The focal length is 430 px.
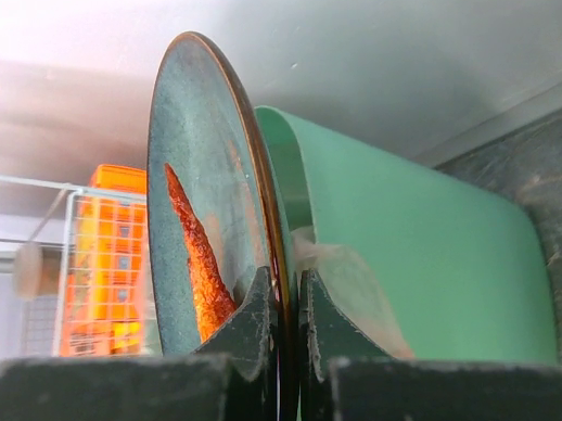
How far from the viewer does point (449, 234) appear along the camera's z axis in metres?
0.245

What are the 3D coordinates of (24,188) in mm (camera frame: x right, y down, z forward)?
(-288, -25, 484)

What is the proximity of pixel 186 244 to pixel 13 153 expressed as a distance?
0.270 meters

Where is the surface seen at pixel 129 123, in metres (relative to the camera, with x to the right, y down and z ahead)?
(-0.132, -0.076, 0.378)

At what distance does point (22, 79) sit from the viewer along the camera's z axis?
317 millimetres

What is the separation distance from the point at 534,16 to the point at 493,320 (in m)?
0.209

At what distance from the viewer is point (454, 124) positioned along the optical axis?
1.355 ft

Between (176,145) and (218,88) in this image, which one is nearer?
(218,88)

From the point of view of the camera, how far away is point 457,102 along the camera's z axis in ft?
1.250

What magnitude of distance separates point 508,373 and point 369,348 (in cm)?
5.0

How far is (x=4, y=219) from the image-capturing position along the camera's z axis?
57.2 centimetres

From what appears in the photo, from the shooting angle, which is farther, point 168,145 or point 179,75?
point 168,145

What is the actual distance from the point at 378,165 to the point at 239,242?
0.279 ft

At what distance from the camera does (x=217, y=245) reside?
8.95 inches

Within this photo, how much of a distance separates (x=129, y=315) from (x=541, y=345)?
311mm

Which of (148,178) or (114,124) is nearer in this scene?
(148,178)

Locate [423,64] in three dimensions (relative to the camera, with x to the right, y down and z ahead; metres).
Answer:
(0.112, -0.114, 0.331)

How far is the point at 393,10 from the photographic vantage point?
27.8cm

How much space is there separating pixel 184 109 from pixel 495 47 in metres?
0.243

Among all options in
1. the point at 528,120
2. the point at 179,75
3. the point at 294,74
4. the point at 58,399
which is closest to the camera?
the point at 58,399

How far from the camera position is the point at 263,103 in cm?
36.5

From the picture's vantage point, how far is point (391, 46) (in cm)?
30.9

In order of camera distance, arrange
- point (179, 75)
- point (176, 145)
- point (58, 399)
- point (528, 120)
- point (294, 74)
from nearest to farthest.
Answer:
point (58, 399), point (179, 75), point (176, 145), point (294, 74), point (528, 120)
